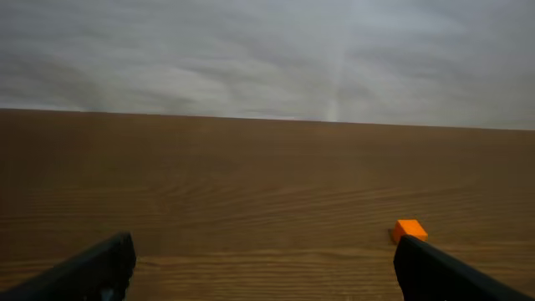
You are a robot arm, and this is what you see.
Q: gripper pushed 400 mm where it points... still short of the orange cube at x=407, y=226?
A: no
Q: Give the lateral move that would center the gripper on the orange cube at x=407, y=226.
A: right: 6.6 in
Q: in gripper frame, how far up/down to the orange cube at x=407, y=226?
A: down: 6.2 in
